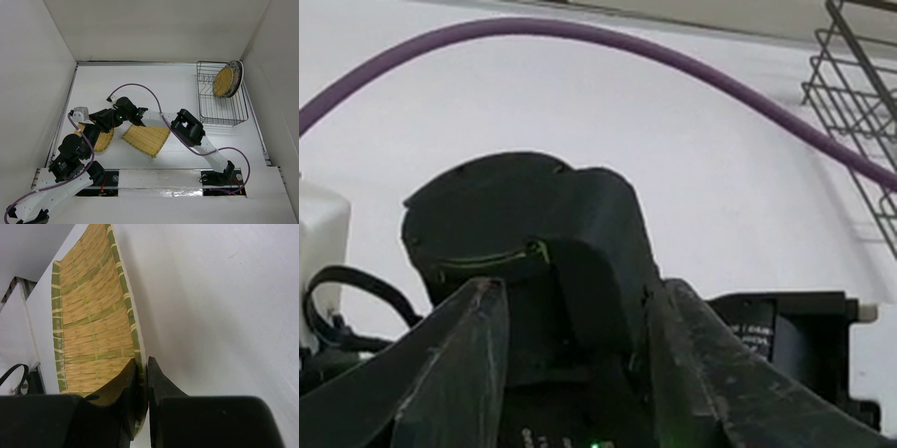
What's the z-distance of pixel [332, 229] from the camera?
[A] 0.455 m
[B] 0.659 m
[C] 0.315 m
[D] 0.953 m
[C]
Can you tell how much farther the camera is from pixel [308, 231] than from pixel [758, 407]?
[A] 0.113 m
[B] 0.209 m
[B]
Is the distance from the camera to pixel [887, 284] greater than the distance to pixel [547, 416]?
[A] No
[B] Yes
[B]
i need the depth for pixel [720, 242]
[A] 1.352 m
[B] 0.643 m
[B]
